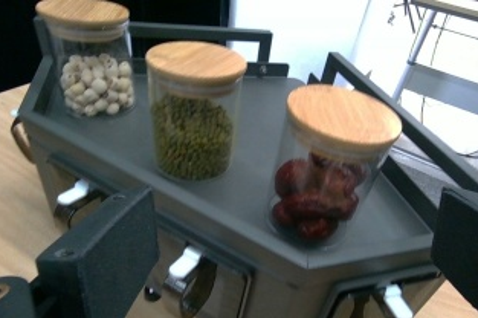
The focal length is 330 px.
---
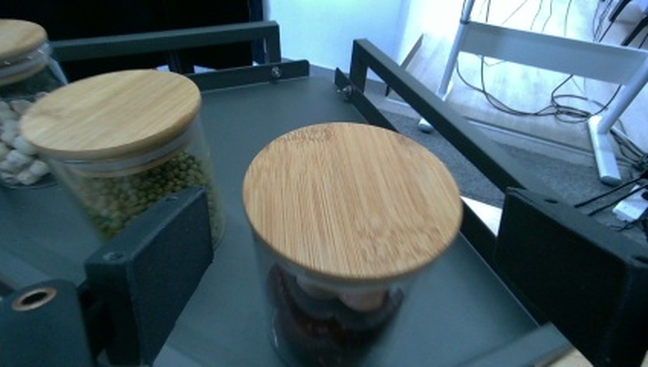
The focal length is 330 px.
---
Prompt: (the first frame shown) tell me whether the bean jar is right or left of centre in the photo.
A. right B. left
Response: A

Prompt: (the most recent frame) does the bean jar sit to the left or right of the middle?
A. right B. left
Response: B

